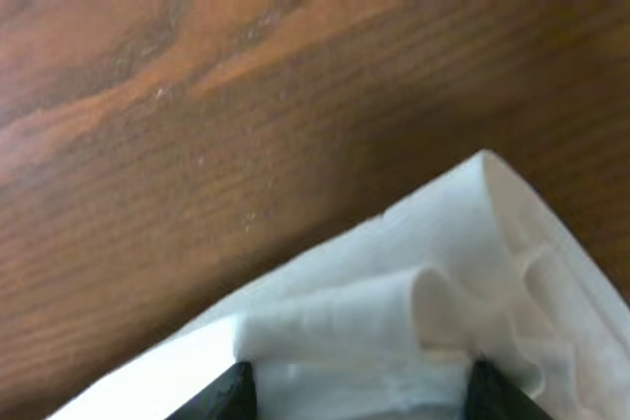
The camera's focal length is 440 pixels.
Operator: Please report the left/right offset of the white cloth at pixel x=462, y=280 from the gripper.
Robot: My estimate is 21 millimetres right.
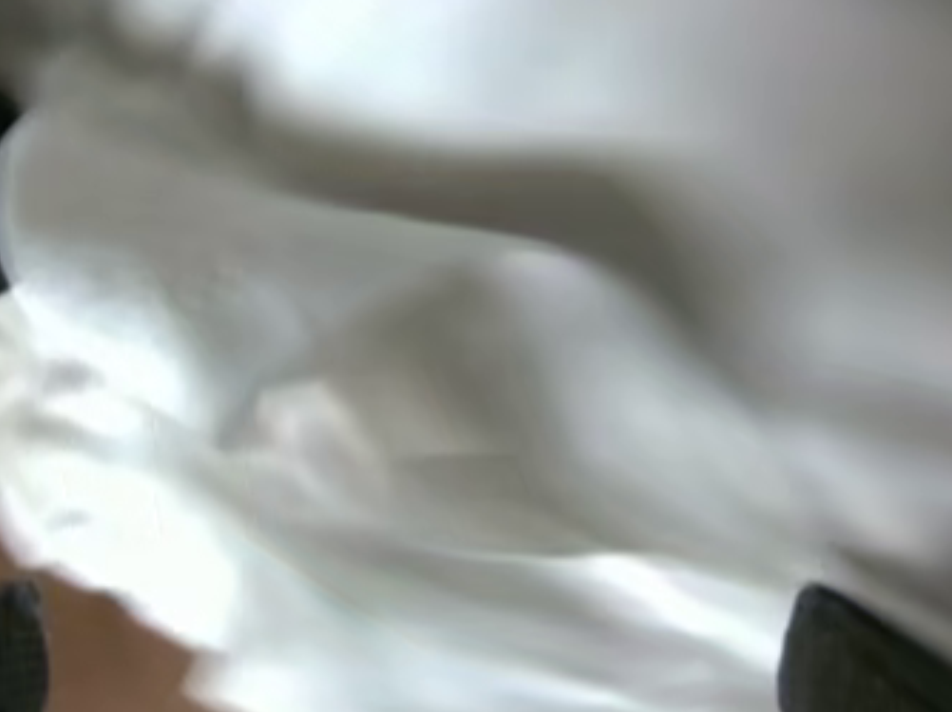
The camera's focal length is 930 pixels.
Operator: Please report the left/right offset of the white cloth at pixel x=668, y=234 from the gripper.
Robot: My estimate is 31 millimetres right.
